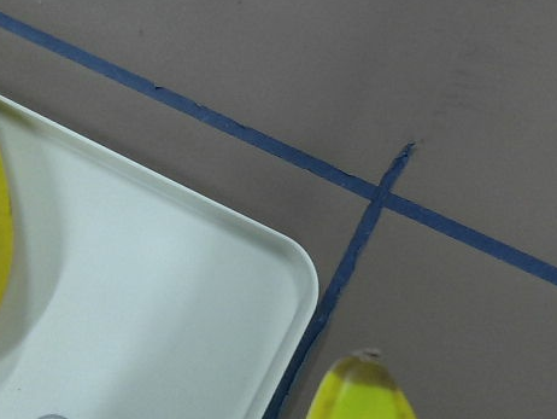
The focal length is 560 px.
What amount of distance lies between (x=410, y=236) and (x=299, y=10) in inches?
6.67

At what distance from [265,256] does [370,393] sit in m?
0.199

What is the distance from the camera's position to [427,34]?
1.195 feet

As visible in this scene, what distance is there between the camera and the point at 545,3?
35.8cm

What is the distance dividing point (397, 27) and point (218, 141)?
0.456 feet

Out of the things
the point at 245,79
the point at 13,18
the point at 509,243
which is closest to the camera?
the point at 509,243

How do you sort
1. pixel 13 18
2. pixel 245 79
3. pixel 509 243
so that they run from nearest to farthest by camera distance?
pixel 509 243
pixel 245 79
pixel 13 18

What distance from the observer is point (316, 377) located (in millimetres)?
325

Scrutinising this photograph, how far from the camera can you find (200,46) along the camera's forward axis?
0.385 meters

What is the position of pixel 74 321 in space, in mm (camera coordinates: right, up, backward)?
(-126, -69, -352)

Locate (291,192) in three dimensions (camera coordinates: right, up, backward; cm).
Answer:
(0.8, 1.1, -35.3)

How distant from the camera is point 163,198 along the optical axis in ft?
1.186

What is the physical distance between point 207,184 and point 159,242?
0.155 feet

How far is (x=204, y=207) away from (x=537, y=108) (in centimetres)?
21.6

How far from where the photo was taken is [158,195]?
0.362m

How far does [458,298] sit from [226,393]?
5.80 inches

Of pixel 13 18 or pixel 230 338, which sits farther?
pixel 13 18

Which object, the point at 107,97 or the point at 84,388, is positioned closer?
the point at 84,388

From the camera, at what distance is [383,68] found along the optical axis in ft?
1.191

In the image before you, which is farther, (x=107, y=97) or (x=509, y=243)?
(x=107, y=97)

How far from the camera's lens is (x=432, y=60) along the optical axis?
0.359 metres

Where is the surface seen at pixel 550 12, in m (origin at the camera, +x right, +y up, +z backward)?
(0.175, 0.127, -0.356)

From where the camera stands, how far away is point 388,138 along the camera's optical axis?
352 mm
